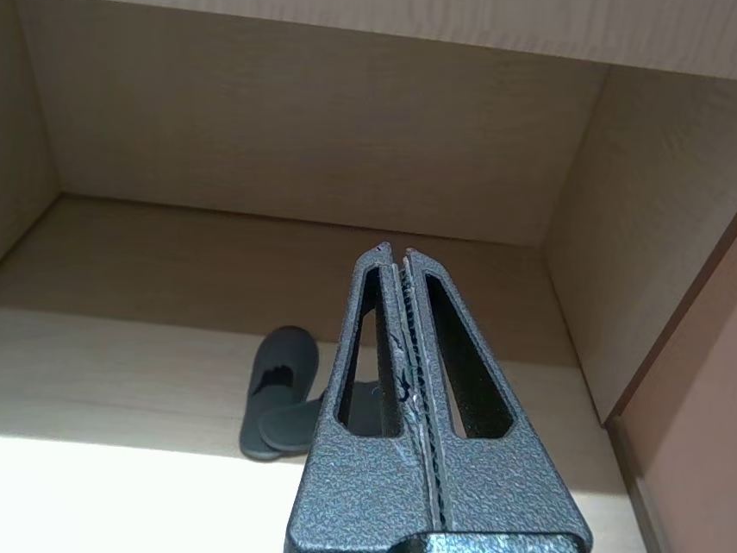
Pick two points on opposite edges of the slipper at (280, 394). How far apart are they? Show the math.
Actual size ≈ 10.0 cm
Opposite edges: (249, 384), (303, 402)
Size in pixels = √((303 − 249)² + (402 − 384)²) = 57 px
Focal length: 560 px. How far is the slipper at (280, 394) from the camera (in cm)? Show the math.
Distance from the camera = focal length × actual size ÷ size in pixels = 560 × 10.0 ÷ 57 = 98.2 cm
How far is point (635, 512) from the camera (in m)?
0.843
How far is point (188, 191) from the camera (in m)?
1.329
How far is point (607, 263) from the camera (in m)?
1.007
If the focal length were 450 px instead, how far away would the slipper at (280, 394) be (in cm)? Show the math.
Distance from the camera = focal length × actual size ÷ size in pixels = 450 × 10.0 ÷ 57 = 78.9 cm
